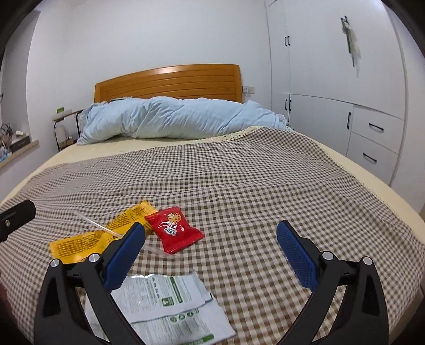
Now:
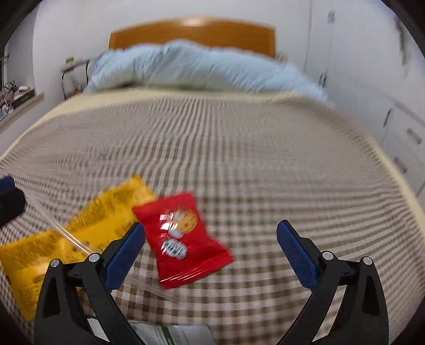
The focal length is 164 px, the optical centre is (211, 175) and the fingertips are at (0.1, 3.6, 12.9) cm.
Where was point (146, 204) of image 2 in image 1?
[153, 214]
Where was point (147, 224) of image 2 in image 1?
[154, 223]
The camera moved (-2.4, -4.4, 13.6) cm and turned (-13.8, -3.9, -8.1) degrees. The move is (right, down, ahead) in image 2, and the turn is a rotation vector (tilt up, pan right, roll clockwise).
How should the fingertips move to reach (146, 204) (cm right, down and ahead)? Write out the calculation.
Same point in image 1: (153, 214)
Lens distortion: small
With the camera's turn undone = (153, 214) rotated by (13.8, 3.9, 8.1) degrees = (164, 166)
Parallax in y = 166 - 204 = -38 px
Pixels from centre = 166 - 175 = -9 px
Depth = (focal length * move down - pixels from centre * move ahead) / parallax = (164 * (-4.4) - (-9) * 13.6) / (-38) = (-721.6 - (-122.4)) / (-38) = -599.2 / (-38) = 15.8 cm
Right of the camera ~ -6.7 cm
Down from the camera ~ 3.0 cm
From the fingertips = (right, down, depth) - fingertips = (-6.7, 3.0, 15.8) - (0.1, 3.6, 12.9) = (-6.8, -0.6, 2.9) cm
Would closing now pinch that exact spot? no
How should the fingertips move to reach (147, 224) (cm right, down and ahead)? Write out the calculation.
Same point in image 1: (154, 223)
Lens distortion: small
With the camera's turn undone = (154, 223) rotated by (13.8, 3.9, 8.1) degrees = (165, 175)
Parallax in y = 175 - 224 = -49 px
Pixels from centre = 175 - 175 = 0 px
Depth = (focal length * move down - pixels from centre * move ahead) / parallax = (164 * (-4.4) - 0 * 13.6) / (-49) = (-721.6 - 0) / (-49) = -721.6 / (-49) = 14.7 cm
Right of the camera ~ -6.3 cm
Down from the camera ~ 4.7 cm
From the fingertips = (right, down, depth) - fingertips = (-6.3, 4.7, 14.7) - (0.1, 3.6, 12.9) = (-6.4, 1.1, 1.8) cm
Would closing now pinch that exact spot? no
